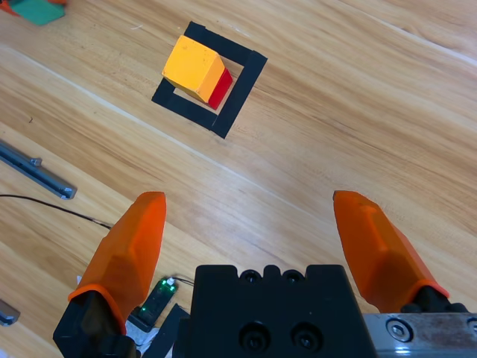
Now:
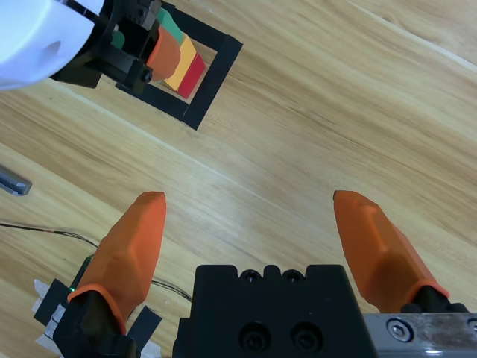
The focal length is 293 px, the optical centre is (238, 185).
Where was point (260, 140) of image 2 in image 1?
[284, 147]
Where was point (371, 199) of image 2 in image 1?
[394, 203]
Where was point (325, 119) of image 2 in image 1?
[346, 126]
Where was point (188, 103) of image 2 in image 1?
[217, 114]
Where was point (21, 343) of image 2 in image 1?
hidden
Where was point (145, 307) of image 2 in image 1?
[176, 305]
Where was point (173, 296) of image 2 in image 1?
hidden
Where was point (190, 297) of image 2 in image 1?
hidden
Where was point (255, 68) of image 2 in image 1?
[279, 81]
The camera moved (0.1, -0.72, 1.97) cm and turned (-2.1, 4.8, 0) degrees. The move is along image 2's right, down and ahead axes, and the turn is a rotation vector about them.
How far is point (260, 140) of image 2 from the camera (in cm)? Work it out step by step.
Same point in image 1: (284, 147)
Lens distortion: small
Without the rotation = (284, 147) rotated by (2.1, -4.8, 0) degrees = (259, 136)
Shift in y = 136 - 140 = -4 px, too small to triangulate
Depth by eye ~ 30.9 cm
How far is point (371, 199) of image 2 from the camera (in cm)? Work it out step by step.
Same point in image 1: (394, 203)
Lens distortion: small
Without the rotation = (394, 203) rotated by (2.1, -4.8, 0) degrees = (364, 192)
Shift in x = 364 - 371 = -7 px, too small to triangulate
Depth by eye ~ 30.5 cm
